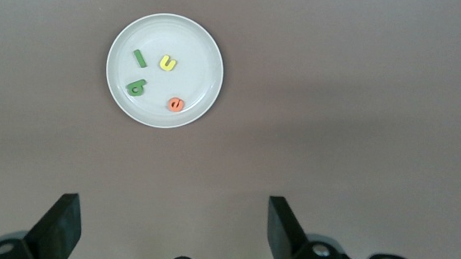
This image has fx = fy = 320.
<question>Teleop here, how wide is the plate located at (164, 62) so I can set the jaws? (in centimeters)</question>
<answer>Around 19.9 centimeters, I'd say.</answer>
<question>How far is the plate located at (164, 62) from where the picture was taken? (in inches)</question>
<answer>Around 22.1 inches.</answer>
